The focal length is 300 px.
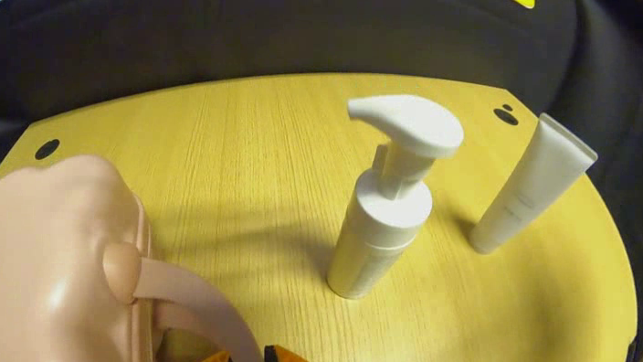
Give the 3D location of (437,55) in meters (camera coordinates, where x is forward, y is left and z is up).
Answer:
(0.512, -0.247, 0.290)

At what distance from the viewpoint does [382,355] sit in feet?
0.650

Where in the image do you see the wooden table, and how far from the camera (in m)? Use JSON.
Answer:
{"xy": [237, 148], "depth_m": 0.357}

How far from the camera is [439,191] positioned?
0.341 m

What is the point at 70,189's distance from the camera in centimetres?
10.5

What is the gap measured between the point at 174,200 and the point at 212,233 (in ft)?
0.222

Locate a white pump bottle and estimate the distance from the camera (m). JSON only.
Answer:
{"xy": [386, 203], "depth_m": 0.152}

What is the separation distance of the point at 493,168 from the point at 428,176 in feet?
0.439

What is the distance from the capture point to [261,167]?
337 mm

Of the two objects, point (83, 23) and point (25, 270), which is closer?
point (25, 270)

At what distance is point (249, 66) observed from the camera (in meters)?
0.468

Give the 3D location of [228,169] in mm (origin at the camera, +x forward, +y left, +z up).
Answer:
(330, 106, 16)

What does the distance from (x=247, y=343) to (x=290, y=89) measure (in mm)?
445

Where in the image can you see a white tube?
[534,185]

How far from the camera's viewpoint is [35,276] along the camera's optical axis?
68mm

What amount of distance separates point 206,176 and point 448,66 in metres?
0.543

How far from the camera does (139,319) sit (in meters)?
0.104

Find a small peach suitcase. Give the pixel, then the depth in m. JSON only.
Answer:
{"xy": [17, 313], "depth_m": 0.054}

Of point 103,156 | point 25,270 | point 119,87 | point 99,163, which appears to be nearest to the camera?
point 25,270

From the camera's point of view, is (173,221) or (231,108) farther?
(231,108)

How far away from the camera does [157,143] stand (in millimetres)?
357
